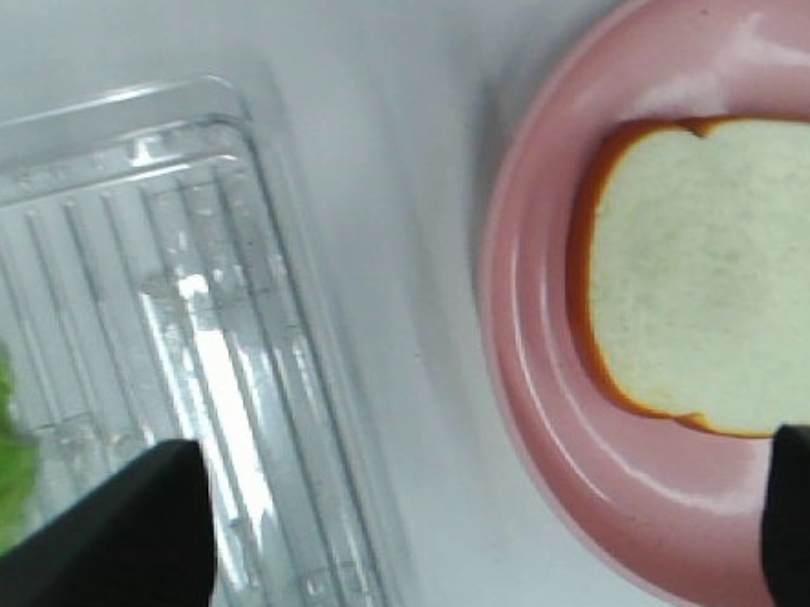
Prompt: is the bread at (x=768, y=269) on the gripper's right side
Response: yep

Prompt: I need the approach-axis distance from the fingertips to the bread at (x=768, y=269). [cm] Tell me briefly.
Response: The bread at (x=768, y=269): 16.1 cm.

